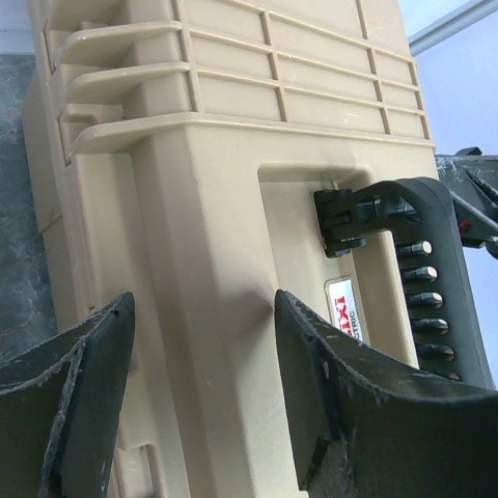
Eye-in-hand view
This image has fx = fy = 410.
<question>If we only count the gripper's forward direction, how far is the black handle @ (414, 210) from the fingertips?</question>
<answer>about 3.5 cm</answer>
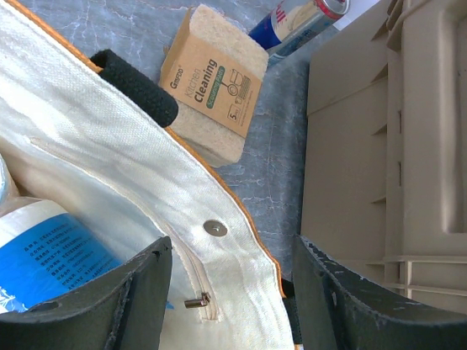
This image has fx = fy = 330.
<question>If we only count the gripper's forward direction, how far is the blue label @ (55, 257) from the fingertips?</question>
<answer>about 1.4 cm</answer>
